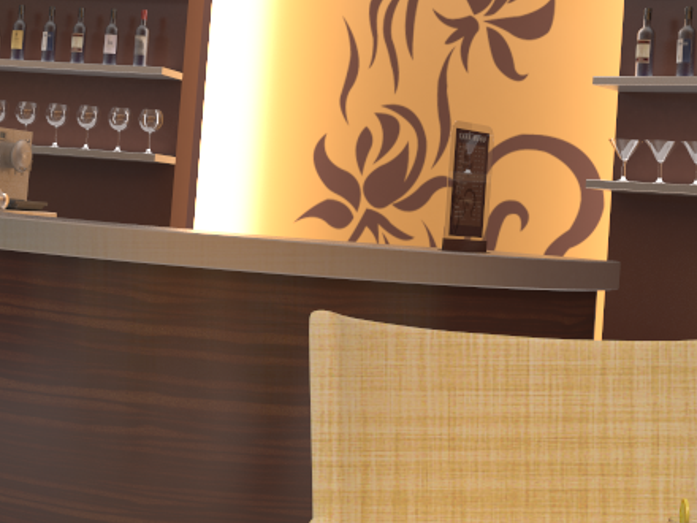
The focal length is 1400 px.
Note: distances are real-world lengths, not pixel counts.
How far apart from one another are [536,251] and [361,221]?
3.12 ft

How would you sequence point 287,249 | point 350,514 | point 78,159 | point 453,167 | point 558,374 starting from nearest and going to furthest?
point 350,514 < point 558,374 < point 287,249 < point 453,167 < point 78,159

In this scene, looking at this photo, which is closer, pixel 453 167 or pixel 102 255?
pixel 102 255

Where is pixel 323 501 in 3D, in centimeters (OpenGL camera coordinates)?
(-4, -40, -242)

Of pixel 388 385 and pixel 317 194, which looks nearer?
pixel 388 385

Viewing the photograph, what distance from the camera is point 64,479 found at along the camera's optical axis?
13.8 feet

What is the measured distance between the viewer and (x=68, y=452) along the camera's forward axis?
4.20 metres

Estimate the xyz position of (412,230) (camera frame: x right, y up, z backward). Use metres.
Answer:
(0.32, 0.16, -7.22)

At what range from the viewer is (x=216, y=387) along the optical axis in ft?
13.6

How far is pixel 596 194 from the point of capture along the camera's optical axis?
6.79 metres

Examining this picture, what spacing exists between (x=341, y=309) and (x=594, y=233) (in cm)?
287

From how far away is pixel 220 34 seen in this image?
775 centimetres

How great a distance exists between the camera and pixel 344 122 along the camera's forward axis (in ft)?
24.3

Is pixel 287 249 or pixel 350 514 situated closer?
pixel 350 514

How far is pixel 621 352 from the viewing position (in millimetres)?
2617

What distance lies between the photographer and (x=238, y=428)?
13.6ft

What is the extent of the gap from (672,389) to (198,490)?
1945mm

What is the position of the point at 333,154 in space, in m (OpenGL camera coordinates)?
(-0.08, 0.57, -7.43)

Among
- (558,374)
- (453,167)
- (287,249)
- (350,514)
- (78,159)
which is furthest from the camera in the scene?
(78,159)

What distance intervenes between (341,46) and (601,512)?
509 centimetres

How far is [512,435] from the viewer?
2.65 metres

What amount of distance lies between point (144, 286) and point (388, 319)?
0.74 meters

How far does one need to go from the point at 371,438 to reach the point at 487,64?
4.74 m
